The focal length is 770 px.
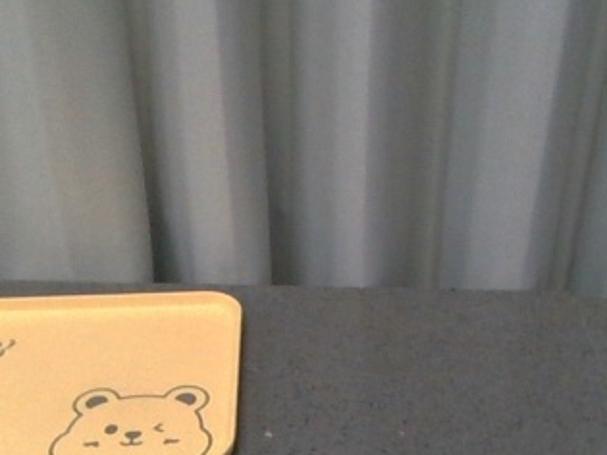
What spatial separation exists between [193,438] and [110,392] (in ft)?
0.283

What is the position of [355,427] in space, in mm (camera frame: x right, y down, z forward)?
(36, 138, 519)

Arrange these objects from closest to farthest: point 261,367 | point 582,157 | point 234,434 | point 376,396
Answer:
point 234,434, point 376,396, point 261,367, point 582,157

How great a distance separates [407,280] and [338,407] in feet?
0.778

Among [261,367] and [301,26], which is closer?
[261,367]

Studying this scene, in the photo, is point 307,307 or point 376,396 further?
point 307,307

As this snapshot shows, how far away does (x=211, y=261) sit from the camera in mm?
718

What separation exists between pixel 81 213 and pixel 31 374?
6.38 inches

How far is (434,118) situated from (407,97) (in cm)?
3.6

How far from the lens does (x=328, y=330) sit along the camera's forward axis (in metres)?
0.639

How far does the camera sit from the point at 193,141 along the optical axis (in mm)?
667

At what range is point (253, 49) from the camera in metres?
0.652

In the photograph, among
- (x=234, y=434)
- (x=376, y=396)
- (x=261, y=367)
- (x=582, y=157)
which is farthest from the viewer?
(x=582, y=157)

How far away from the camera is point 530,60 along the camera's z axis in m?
0.626

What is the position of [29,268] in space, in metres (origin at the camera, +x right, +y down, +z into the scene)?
(-0.257, 0.040, 0.725)

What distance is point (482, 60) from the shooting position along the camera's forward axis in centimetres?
64.8

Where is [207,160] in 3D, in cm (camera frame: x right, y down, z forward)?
(-8.3, -5.6, 67.4)

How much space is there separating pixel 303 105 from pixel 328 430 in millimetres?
298

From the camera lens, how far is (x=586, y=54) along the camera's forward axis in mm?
646

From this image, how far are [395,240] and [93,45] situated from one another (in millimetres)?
312

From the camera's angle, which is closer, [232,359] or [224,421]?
[224,421]

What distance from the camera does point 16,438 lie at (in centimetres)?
50.9

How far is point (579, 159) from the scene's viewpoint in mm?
694
